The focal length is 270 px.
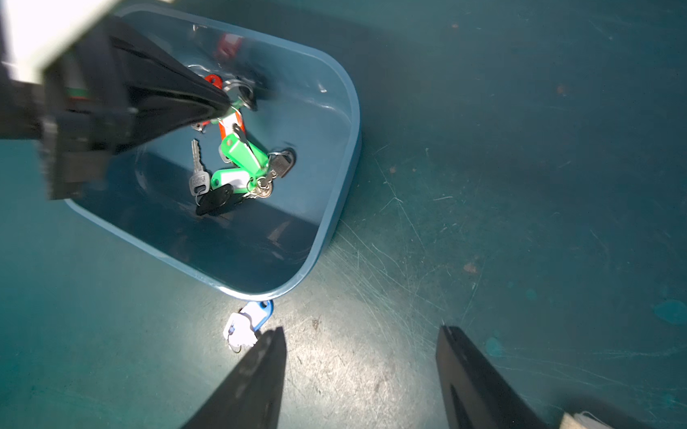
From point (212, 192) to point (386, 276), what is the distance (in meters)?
0.17

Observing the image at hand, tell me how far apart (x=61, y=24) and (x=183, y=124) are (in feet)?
0.28

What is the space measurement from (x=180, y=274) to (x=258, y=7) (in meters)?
0.26

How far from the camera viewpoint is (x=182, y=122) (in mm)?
194

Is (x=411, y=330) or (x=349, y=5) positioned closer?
(x=411, y=330)

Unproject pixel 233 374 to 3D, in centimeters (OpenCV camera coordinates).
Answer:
(-2.9, 3.9, 7.5)

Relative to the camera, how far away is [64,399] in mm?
306

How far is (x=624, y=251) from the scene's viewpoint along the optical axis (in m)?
0.19

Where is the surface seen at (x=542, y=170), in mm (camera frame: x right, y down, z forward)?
(154, -32, 204)

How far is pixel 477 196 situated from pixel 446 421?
0.17 m

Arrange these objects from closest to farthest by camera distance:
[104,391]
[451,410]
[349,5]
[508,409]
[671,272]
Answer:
[508,409] < [451,410] < [671,272] < [349,5] < [104,391]

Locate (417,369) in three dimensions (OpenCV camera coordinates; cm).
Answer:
(6.0, 11.4, 22.1)

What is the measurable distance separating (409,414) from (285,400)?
105mm

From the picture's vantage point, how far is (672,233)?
0.603 ft

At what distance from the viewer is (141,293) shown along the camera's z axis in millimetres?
288

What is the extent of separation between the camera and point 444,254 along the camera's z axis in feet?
0.72

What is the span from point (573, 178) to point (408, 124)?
0.13m

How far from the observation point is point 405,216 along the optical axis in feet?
0.74

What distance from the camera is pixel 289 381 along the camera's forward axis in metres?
0.25

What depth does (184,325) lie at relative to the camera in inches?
10.81

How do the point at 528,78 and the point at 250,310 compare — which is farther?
the point at 250,310

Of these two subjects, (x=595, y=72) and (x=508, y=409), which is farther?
(x=595, y=72)

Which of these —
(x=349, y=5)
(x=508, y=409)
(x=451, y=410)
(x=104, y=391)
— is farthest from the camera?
(x=104, y=391)
